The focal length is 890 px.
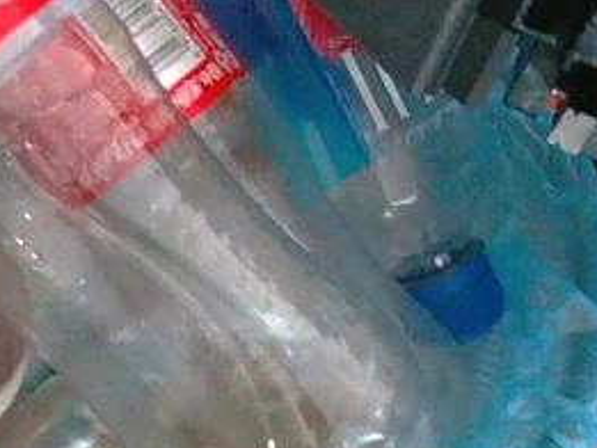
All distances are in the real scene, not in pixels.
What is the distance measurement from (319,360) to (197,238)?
38 millimetres

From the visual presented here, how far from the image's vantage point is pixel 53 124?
0.525ft

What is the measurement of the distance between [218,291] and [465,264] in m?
0.09

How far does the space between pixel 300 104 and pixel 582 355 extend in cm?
9.9

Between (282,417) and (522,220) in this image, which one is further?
(522,220)

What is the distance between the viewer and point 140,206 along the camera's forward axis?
172mm

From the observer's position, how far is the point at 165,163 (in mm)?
175

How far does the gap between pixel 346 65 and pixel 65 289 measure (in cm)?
12.0

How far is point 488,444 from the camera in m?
0.21

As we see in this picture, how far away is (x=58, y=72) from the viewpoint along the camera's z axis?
15.8 cm

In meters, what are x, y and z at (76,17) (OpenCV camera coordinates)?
(-0.041, -0.038, 0.160)

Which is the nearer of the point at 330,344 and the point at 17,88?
the point at 17,88

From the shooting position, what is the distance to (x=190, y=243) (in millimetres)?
178

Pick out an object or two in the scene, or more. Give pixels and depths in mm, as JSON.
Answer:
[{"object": "bottles", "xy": [37, 117], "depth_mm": 158}]

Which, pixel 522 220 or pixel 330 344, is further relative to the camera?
pixel 522 220

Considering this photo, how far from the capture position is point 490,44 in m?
0.19

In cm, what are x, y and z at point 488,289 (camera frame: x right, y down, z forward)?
(4.9, 1.7, 24.0)

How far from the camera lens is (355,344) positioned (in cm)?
19.6
